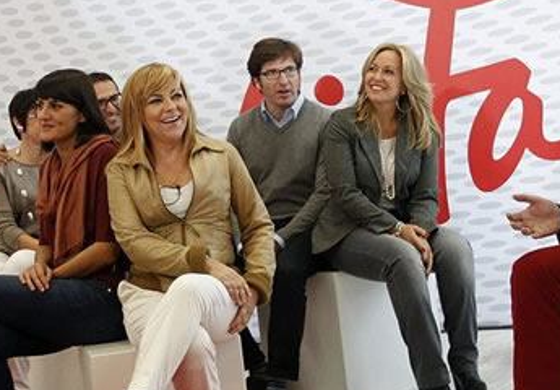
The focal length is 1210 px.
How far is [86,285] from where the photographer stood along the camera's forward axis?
152 inches

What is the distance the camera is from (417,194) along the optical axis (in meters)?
4.77

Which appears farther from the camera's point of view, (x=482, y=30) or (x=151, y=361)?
(x=482, y=30)

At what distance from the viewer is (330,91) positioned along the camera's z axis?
5937mm

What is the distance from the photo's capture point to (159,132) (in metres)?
3.77

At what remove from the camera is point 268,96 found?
5.03m

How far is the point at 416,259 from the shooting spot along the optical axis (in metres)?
4.44

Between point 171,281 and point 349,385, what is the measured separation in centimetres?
119

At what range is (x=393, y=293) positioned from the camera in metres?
4.44

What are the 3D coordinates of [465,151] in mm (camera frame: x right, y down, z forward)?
(887, -207, 5823)

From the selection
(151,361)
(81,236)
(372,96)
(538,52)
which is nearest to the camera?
(151,361)

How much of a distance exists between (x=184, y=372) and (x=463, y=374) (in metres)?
1.40

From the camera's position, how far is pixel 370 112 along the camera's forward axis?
4.78m

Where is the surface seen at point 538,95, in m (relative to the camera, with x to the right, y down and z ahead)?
(1.22, -0.47, 5.73)

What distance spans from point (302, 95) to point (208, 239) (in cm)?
189

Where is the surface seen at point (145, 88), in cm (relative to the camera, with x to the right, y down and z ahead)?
(-42, -33, 373)

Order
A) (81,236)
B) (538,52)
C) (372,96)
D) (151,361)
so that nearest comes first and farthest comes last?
1. (151,361)
2. (81,236)
3. (372,96)
4. (538,52)

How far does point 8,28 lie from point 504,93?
2.59m

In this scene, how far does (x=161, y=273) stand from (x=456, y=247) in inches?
53.7

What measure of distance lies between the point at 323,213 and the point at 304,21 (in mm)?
1523

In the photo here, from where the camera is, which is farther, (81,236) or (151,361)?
(81,236)

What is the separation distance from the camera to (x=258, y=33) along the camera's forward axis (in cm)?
607

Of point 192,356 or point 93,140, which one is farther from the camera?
point 93,140
